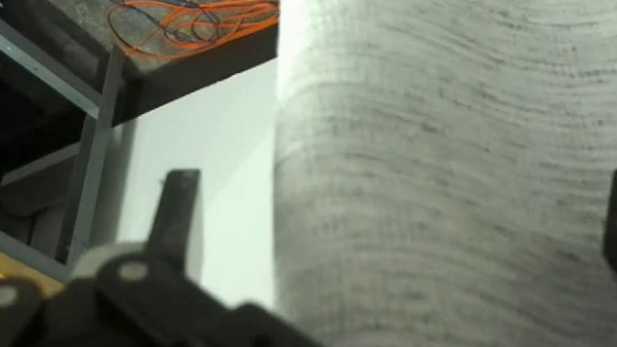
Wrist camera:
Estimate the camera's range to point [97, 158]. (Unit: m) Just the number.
2.04
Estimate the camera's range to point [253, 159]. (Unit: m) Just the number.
1.80
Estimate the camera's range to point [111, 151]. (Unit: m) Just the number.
2.12
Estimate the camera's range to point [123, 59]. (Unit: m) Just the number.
2.13
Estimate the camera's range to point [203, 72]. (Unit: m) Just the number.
2.05
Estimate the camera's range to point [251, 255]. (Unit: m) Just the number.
1.67
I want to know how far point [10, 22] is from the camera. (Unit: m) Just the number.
1.88
